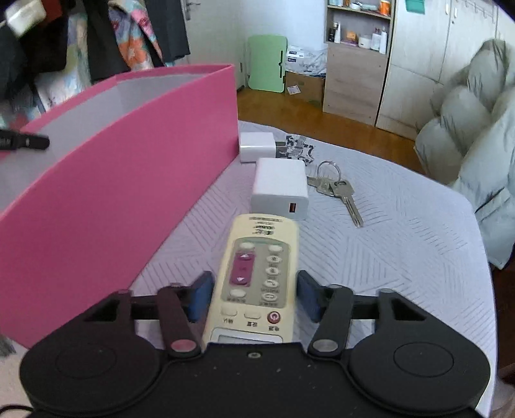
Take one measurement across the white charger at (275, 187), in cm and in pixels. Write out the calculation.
True size ≈ 4.5 cm
Opposite edges: (253, 185), (307, 190)
Size in pixels = √((307 - 253)² + (190 - 185)²) = 54 px
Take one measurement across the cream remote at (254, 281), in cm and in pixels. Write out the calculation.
True size ≈ 4.3 cm
Opposite edges: (216, 279), (296, 284)
Size in pixels = √((296 - 216)² + (284 - 279)²) = 80 px
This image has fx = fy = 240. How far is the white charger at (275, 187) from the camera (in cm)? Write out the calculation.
Depth = focal length × true size / size in pixels = 240 × 4.5 / 54 = 20.0 cm
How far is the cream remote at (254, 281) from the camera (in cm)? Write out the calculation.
Depth = focal length × true size / size in pixels = 240 × 4.3 / 80 = 12.9 cm
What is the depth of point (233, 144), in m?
0.253
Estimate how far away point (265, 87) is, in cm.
212.9
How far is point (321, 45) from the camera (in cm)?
155.2
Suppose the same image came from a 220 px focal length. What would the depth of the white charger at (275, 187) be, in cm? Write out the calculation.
Depth = focal length × true size / size in pixels = 220 × 4.5 / 54 = 18.3 cm
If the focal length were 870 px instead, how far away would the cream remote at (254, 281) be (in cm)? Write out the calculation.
Depth = focal length × true size / size in pixels = 870 × 4.3 / 80 = 46.8 cm
